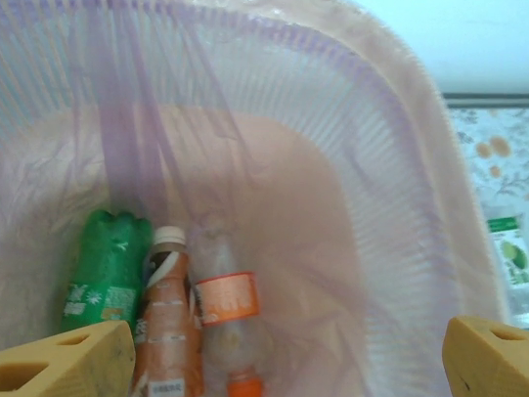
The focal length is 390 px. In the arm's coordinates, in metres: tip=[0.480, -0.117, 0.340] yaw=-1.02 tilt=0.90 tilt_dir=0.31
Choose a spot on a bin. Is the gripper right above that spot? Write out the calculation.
Bin: at (402, 146)
Spot straight below the gripper: (199, 358)
Error right in the image ≈ 0.083 m
Error up in the image ≈ 0.101 m
Image right, in the arm's axes = (cos(yaw), sin(yaw)) = (cos(-1.02), sin(-1.02)) = (0.523, -0.852)
Image up, in the arm's axes = (-sin(yaw), cos(yaw)) = (0.852, 0.523)
Move = error right · image right + error up · image up = 0.083 · (0.523, -0.852) + 0.101 · (0.852, 0.523) = (0.129, -0.018) m
Goal = tip + move = (0.480, -0.117) + (0.129, -0.018) = (0.609, -0.135) m
Length of the move = √(0.129² + (-0.018)²) = 0.130 m
Lined up (within 0.02 m)? 0.130 ≥ 0.02, so no
